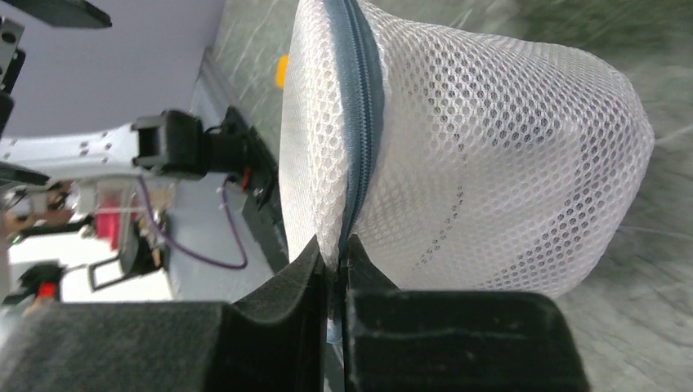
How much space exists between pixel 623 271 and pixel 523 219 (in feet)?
0.373

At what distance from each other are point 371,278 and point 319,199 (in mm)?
30

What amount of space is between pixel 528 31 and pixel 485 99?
16.4 centimetres

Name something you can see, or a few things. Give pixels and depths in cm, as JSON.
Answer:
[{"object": "grey-blue zipper", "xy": [364, 98], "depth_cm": 10.6}]

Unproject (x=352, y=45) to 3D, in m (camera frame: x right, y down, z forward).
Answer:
(0.000, -0.046, 0.110)

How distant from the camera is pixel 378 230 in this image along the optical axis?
132 mm

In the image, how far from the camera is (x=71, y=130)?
2.229 feet

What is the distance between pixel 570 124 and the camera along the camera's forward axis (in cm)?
13.0

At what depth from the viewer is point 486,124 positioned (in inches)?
4.91

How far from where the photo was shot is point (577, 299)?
0.223 metres

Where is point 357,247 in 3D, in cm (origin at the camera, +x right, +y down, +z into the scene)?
(0.2, 1.8, 11.6)

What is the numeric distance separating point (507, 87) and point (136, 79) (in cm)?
74.9

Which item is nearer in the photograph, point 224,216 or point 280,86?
point 280,86

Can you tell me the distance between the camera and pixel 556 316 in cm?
3.4

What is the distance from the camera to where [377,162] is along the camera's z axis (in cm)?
11.4

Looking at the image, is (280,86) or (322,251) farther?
(280,86)

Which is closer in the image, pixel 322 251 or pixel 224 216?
pixel 322 251

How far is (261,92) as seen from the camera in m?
0.536
